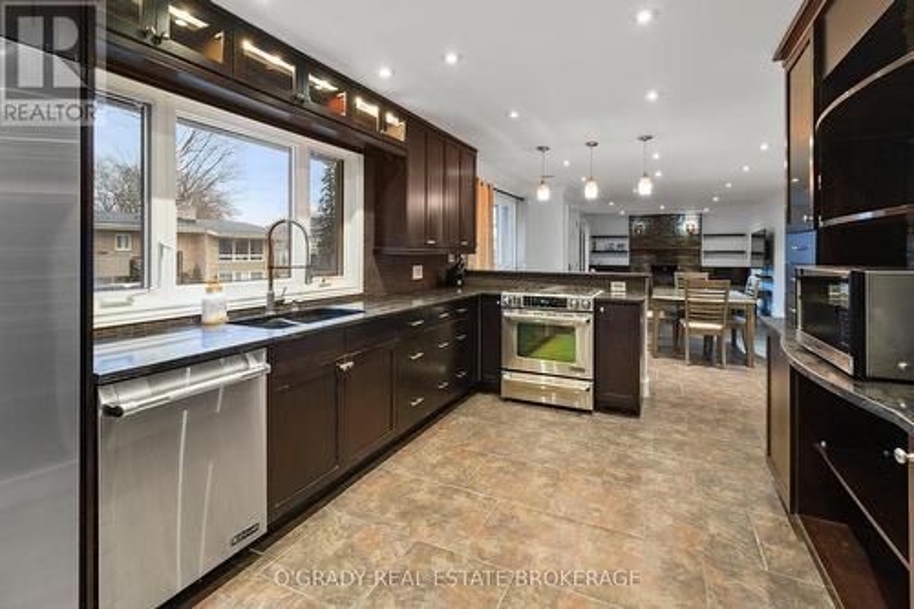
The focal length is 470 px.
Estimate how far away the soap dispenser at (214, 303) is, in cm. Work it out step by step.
Edges: (212, 277), (214, 324)
True size ≈ 24.2 cm
Size in the image = sqrt((214 - 212)^2 + (324 - 277)^2) = 47 px
Distance from the camera = focal length * true size / size in the image = 470 * 24.2 / 47 = 242.0 cm
